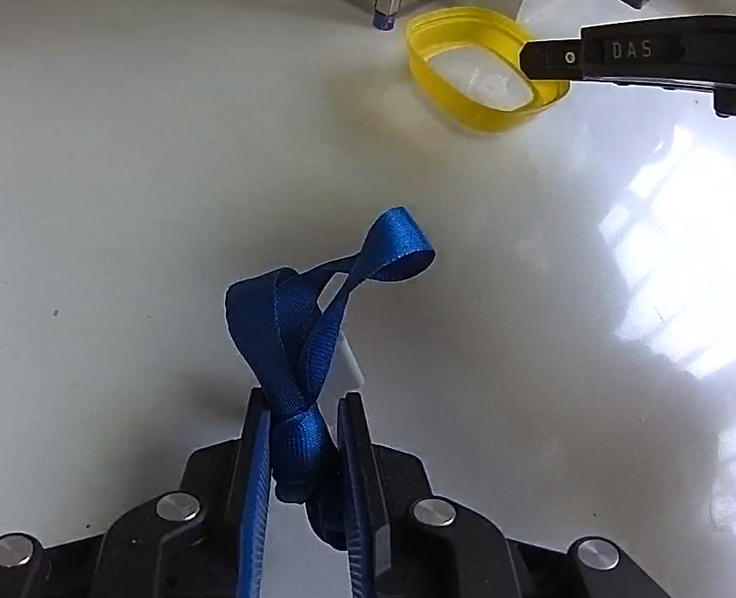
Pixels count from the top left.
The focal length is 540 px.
Input: In this picture, how far from the camera is point (701, 563)?
[a] 744 millimeters [b] 344 millimeters [c] 159 millimeters [d] 74 millimeters
Output: c
Input: In this picture, how far from the camera is point (635, 92)?
[a] 298 millimeters [b] 431 millimeters [c] 623 millimeters [d] 902 millimeters
Output: a
Input: In this picture, how far from the camera is point (20, 575)?
[a] 31 millimeters [b] 55 millimeters [c] 95 millimeters [d] 166 millimeters
Output: b
Input: In this picture, how far from the camera is point (238, 325)?
[a] 220 millimeters [b] 115 millimeters
Output: b
Input: In this picture, how far from the camera is point (713, 197)?
[a] 262 millimeters [b] 163 millimeters [c] 421 millimeters
Output: a
Input: In this picture, how far from the camera is point (460, 481)?
[a] 280 millimeters [b] 162 millimeters
Output: b
Input: how far point (20, 575) from point (404, 413)
[a] 213 millimeters [b] 129 millimeters [c] 78 millimeters
Output: b
Input: Report the depth value at point (404, 413).
[a] 170 millimeters [b] 117 millimeters [c] 81 millimeters [d] 246 millimeters
Output: a
